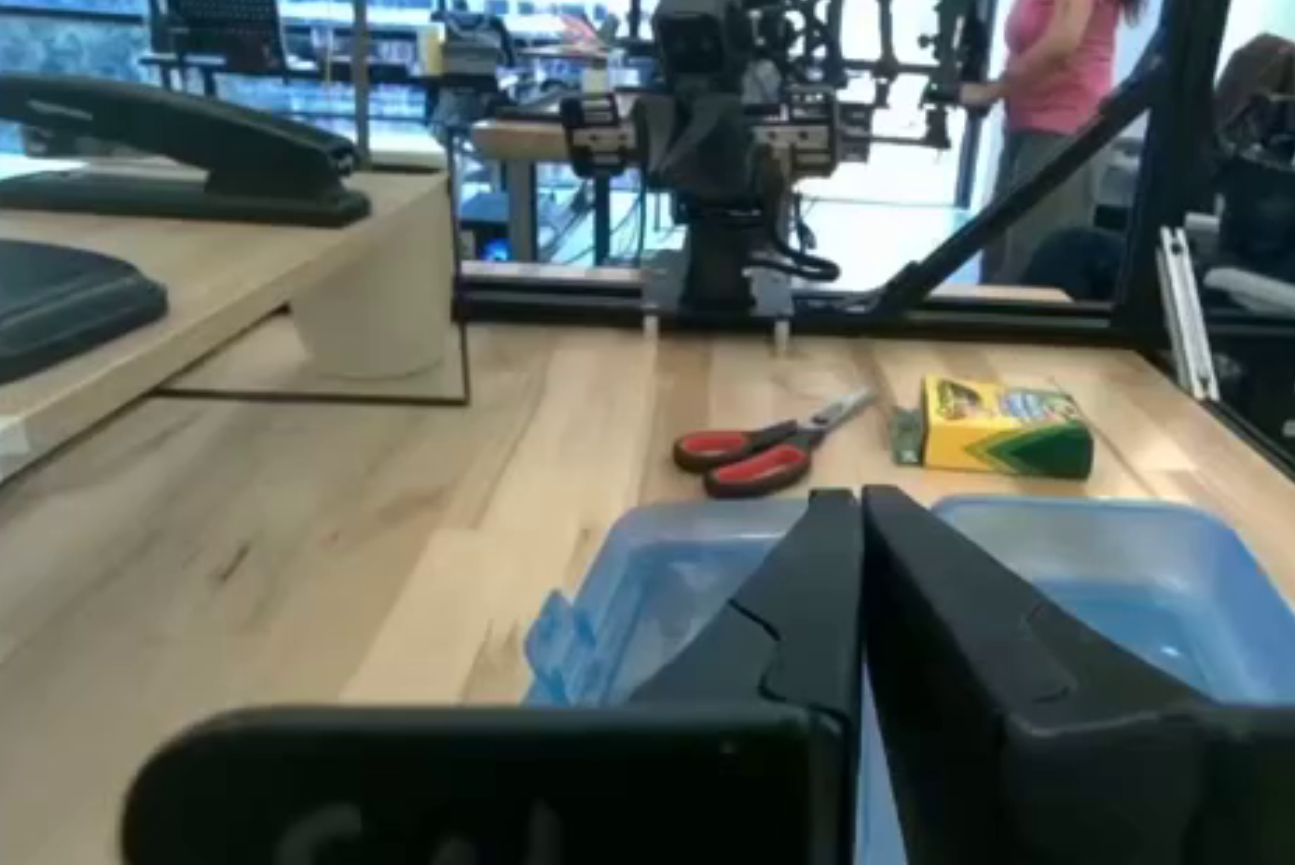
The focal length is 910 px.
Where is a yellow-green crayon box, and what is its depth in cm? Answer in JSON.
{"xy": [983, 429], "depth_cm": 54.4}
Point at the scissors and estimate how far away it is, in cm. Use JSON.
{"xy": [748, 463], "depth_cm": 52.0}
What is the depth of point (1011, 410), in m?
0.563
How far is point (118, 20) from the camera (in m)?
3.477
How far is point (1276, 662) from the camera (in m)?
0.365
